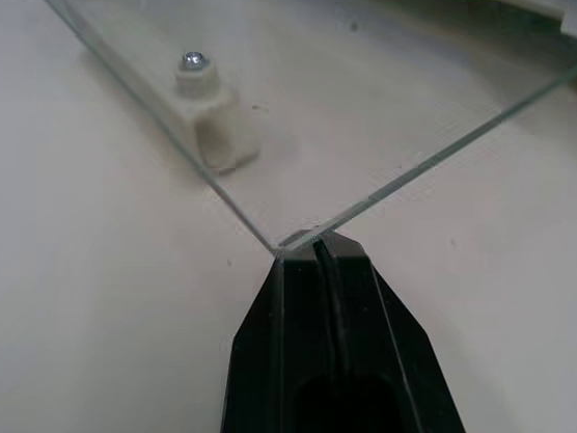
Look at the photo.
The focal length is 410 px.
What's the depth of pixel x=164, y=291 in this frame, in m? I'd estimate 0.110 m.
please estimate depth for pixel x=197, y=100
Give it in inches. It's about 5.2 in away.
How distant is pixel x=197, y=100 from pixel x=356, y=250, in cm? 8.0 cm
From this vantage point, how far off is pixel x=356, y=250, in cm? Roughly 8.1 cm from the viewpoint.
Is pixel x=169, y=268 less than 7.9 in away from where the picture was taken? yep
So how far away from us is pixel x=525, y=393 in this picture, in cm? Close to 8.6 cm.
